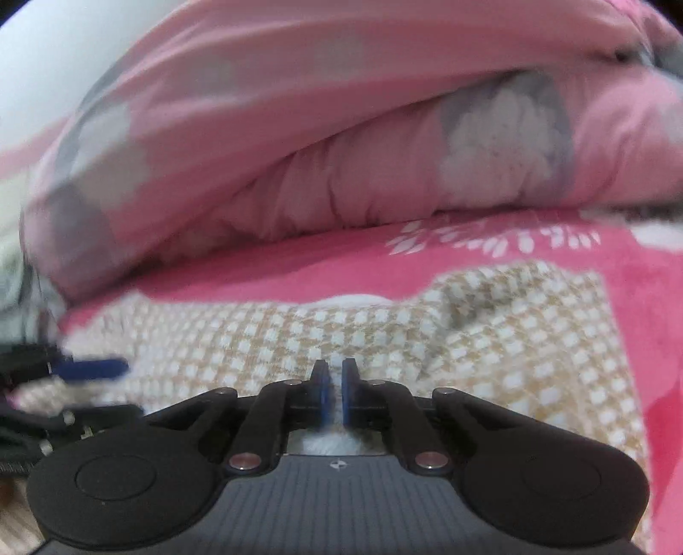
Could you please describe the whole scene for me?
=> A black gripper with two fingers is in the foreground, facing a crumpled beige and white checked cloth. The cloth lies on a bright pink fabric with white patterns, and a puffy pink covering with grey and white flowers is bunched up behind it. Part of another dark device can be seen at the left edge.
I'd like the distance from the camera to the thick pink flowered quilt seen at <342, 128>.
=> Around 10.6 inches
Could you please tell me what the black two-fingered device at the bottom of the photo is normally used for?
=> It is normally used for gripping and picking up objects.
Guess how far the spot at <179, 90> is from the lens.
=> Around 8.0 inches
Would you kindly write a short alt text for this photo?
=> A black gripper in front of a beige and white checked cloth, with pink floral bedding behind it.
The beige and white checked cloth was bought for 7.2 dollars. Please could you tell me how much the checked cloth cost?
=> The checked cloth cost 7.2 dollars.
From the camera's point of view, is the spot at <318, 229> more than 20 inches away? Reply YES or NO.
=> NO
